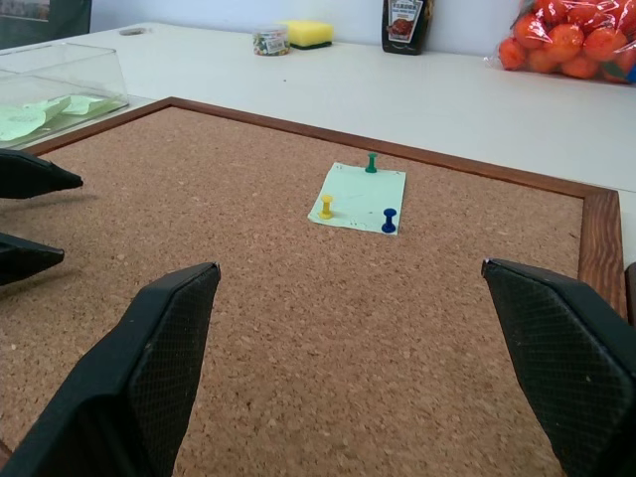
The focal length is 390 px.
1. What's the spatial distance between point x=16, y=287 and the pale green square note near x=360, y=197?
18.5 centimeters.
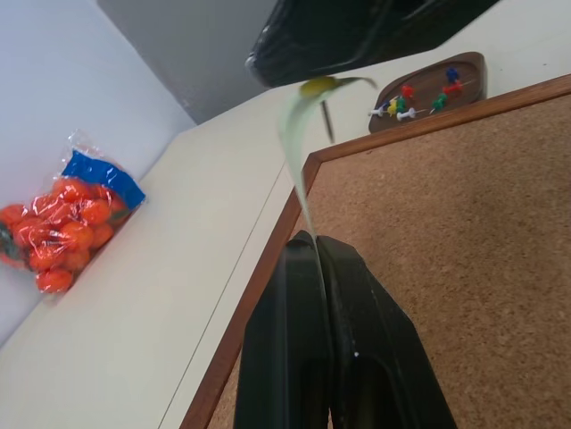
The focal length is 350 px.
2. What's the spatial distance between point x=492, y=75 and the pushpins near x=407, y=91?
6.5 centimeters.
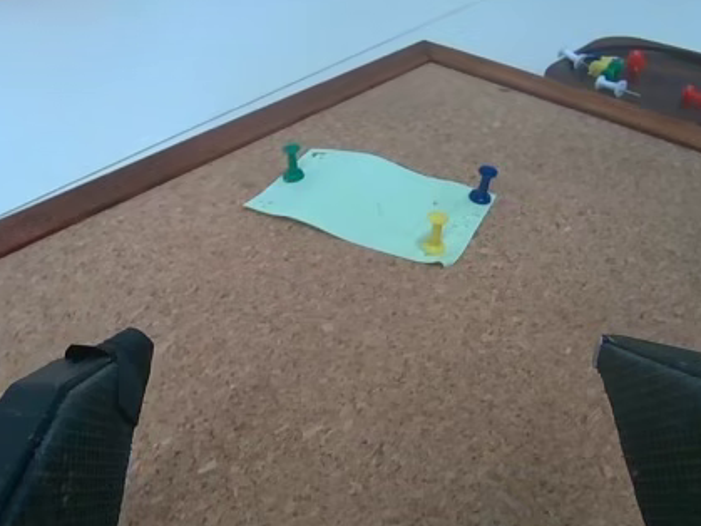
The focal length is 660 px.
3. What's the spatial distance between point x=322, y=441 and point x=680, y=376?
9.1 centimeters.
